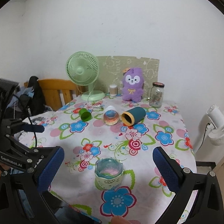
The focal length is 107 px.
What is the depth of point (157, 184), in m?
0.224
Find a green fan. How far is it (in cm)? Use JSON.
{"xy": [85, 75], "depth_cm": 57.8}
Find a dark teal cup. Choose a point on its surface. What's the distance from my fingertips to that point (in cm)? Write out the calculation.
Where the fingertips would meet: at (109, 146), depth ≈ 12.9 cm
Dark teal cup: at (133, 116), depth ≈ 43.0 cm
Forward = object depth - fingertip depth = 43.0 - 12.9 = 30.1 cm
Right of the fingertips ≈ 10.2 cm
Down from the fingertips ≈ -3.7 cm
Straight-line distance = √(forward² + right² + down²) = √(30.1² + 10.2² + (-3.7)²) = 32.0 cm
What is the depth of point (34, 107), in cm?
90.4
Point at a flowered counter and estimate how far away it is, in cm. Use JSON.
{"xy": [143, 172], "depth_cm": 26.5}
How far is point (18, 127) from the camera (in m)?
0.162
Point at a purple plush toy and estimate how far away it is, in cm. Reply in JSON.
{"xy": [132, 84], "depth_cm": 62.6}
